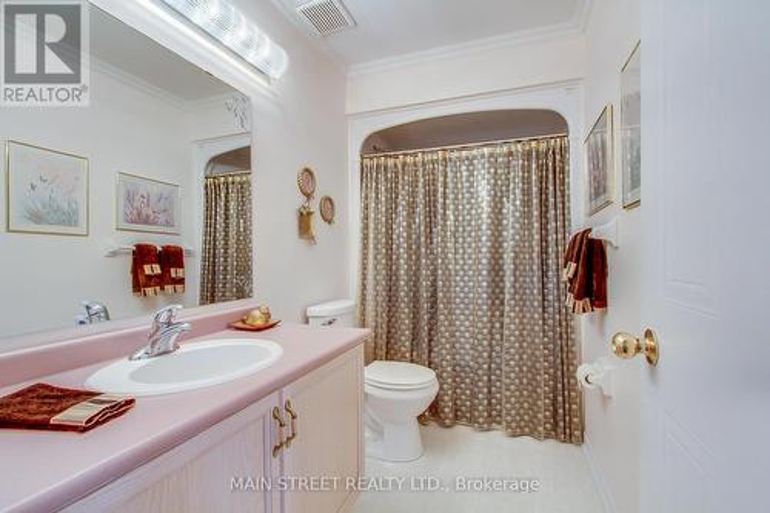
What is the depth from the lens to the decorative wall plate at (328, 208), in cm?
213.5
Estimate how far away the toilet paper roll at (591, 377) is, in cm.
147.8
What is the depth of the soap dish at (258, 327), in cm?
136.6
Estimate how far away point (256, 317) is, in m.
1.409
